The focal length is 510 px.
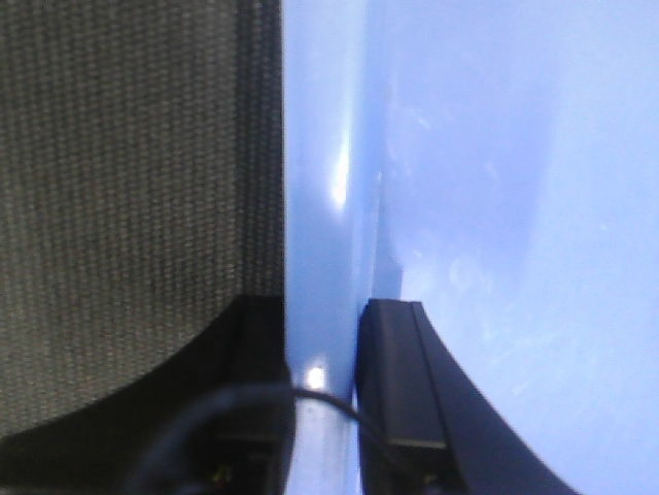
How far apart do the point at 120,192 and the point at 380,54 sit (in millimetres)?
67

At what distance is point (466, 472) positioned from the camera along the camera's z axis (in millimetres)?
62

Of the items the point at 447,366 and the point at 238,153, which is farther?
the point at 238,153

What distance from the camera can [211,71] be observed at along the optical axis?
0.114m

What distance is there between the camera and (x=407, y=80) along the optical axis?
10.9 centimetres

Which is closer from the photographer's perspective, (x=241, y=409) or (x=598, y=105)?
(x=241, y=409)

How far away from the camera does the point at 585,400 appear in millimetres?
146

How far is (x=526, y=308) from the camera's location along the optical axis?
0.136m

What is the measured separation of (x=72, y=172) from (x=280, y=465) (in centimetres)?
8.0

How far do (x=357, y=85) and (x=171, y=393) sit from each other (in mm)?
57

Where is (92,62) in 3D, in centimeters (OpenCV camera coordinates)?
(-4.9, -3.5, 11.1)

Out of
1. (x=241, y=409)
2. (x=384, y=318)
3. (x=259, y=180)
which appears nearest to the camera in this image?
(x=241, y=409)

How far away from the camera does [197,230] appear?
123 millimetres

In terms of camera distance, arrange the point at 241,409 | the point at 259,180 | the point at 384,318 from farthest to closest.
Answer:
the point at 259,180 > the point at 384,318 > the point at 241,409

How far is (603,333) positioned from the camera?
0.138m

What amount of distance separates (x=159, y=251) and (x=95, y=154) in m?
0.027

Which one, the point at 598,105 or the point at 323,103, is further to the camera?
the point at 598,105

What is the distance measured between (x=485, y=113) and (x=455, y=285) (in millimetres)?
44

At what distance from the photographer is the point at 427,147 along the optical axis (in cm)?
11.5

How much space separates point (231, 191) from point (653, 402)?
0.132m

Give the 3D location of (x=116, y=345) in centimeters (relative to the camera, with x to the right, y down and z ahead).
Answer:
(-5.1, 3.1, 13.0)

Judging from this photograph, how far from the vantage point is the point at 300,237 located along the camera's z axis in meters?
0.091

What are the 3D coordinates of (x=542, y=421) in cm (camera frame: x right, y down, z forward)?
(6.4, 5.6, 14.6)
